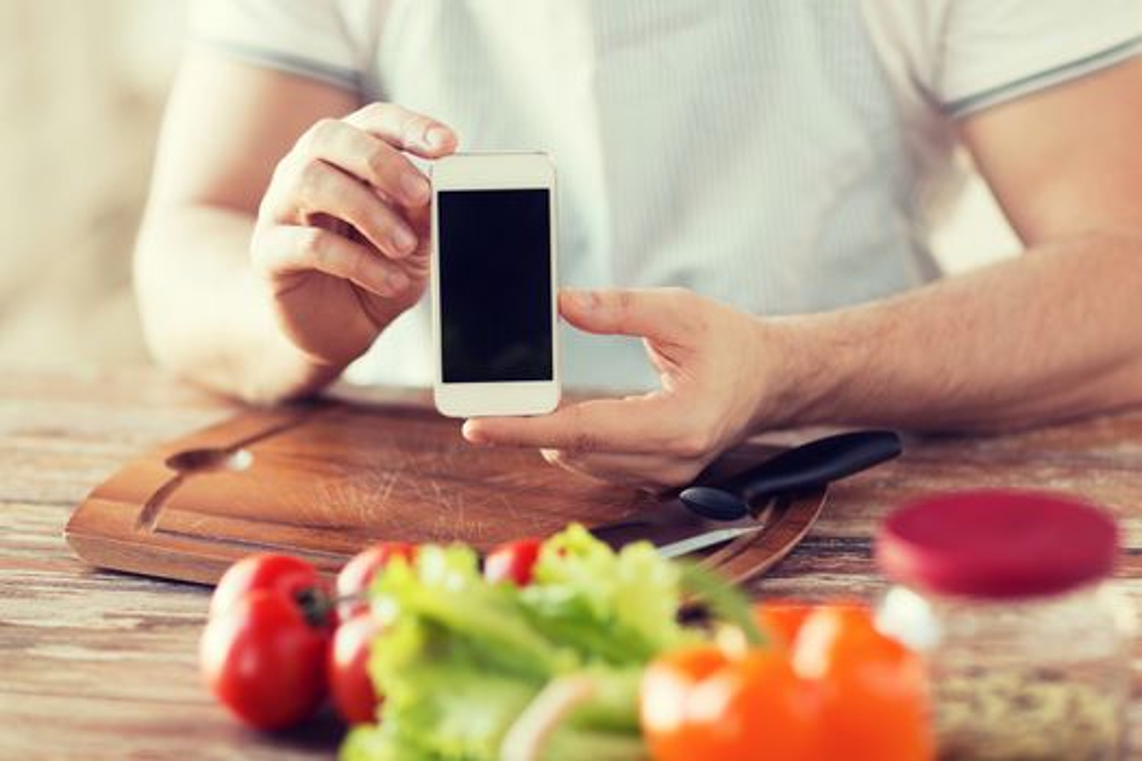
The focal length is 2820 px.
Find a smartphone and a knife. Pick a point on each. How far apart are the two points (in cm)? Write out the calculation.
Smartphone: pixel (494, 285), depth ~ 130.3 cm
Knife: pixel (749, 494), depth ~ 132.4 cm
Difference across the image ~ 15.4 cm
Depth difference = 132.4 - 130.3 = 2.1 cm
Distance = sqrt(difference across the image**2 + depth difference**2) = sqrt(15.4**2 + 2.1**2) = 15.5 cm
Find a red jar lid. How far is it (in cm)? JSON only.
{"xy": [997, 544], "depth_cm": 98.4}
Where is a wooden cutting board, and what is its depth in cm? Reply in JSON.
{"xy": [360, 492], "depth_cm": 138.3}
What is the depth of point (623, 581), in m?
1.010
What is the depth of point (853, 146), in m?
1.639
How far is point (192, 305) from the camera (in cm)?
162.8
